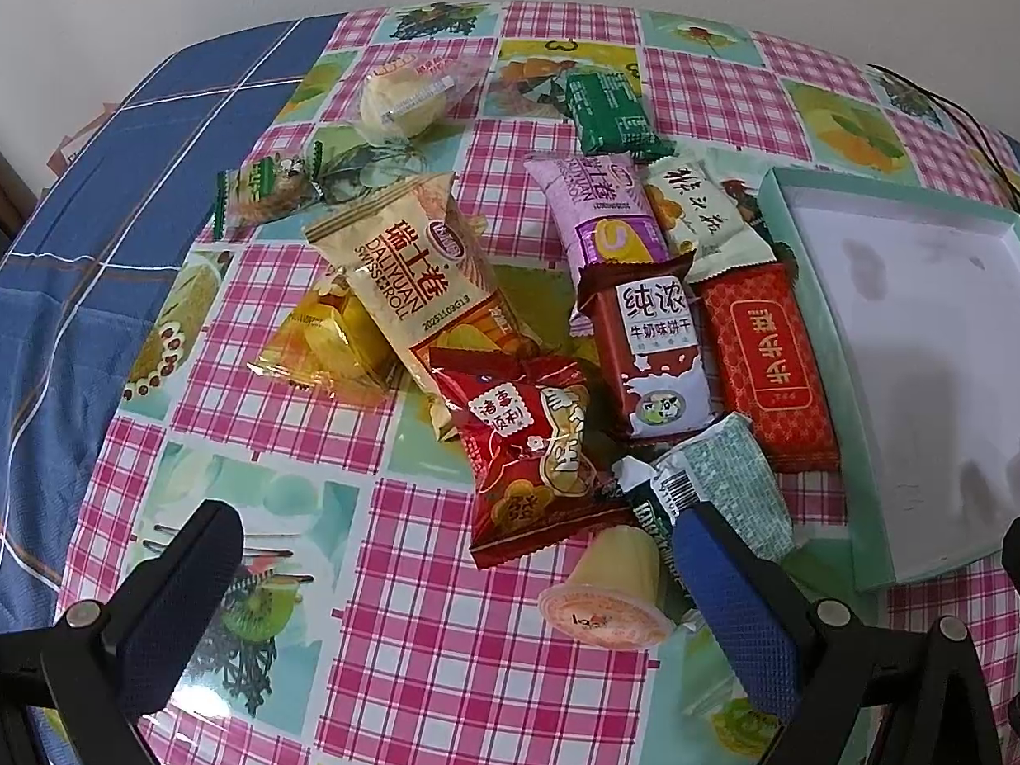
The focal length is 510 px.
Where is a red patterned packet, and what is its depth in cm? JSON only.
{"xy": [762, 346], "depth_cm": 20.8}
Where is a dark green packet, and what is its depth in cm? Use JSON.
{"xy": [611, 122], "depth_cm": 27.2}
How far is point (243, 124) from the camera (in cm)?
37.2
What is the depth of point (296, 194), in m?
0.291
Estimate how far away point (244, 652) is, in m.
0.178
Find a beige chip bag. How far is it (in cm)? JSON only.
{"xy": [414, 264], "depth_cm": 19.0}
